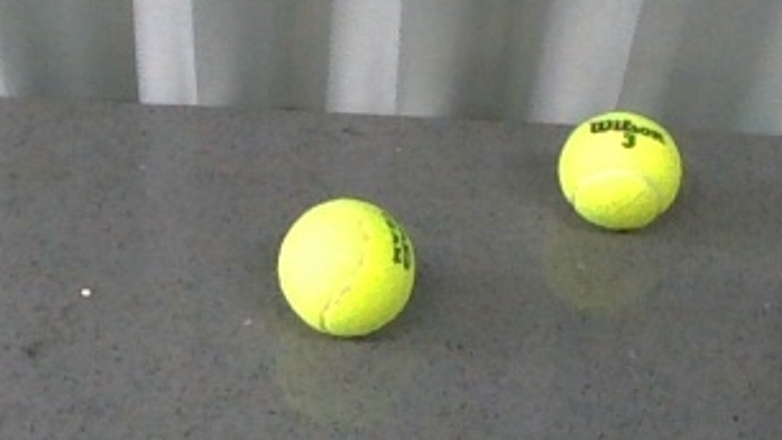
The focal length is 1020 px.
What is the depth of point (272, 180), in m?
0.631
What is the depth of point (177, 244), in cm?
56.8
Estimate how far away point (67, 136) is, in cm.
66.2
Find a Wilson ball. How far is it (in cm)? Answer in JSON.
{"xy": [619, 159], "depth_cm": 57.3}
